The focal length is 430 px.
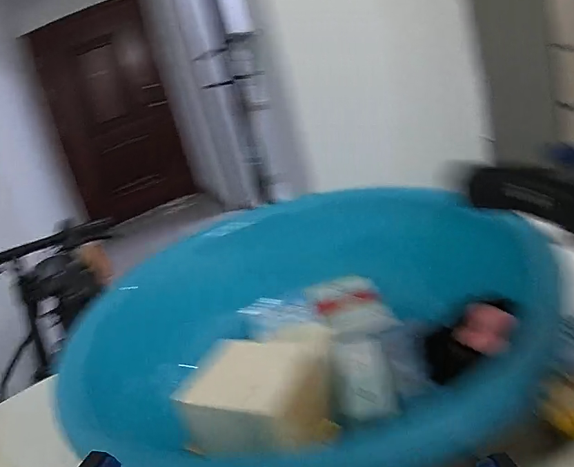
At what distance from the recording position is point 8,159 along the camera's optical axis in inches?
78.74

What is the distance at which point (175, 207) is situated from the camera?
165.06 inches

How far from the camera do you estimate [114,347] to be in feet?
0.96

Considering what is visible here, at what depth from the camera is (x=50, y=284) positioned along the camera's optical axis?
110.4cm

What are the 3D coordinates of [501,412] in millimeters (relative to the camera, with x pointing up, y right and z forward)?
(-63, 81, 133)

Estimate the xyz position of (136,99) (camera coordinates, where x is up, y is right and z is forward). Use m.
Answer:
(1.338, -1.409, 3.745)

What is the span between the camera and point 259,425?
186 millimetres

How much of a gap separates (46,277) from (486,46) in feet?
6.36

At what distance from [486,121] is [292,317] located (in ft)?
6.10

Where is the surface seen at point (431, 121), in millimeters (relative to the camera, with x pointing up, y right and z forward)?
(513, 618, 1749)

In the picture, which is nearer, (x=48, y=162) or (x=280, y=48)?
(x=280, y=48)

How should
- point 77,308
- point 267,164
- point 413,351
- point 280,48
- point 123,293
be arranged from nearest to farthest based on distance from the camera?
1. point 413,351
2. point 123,293
3. point 77,308
4. point 280,48
5. point 267,164

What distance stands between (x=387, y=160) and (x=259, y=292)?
4.721 ft

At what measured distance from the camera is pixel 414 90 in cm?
168.0

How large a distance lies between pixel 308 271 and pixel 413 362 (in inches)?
6.67

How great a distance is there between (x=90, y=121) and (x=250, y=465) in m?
4.12

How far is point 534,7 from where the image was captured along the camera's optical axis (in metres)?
1.32

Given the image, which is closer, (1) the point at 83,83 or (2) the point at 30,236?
(2) the point at 30,236

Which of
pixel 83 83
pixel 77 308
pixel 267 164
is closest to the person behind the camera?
pixel 77 308

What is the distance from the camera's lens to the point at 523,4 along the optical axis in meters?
1.36

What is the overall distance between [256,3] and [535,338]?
1.62 metres

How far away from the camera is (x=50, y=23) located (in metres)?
3.21

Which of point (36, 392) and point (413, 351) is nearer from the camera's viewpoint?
point (413, 351)
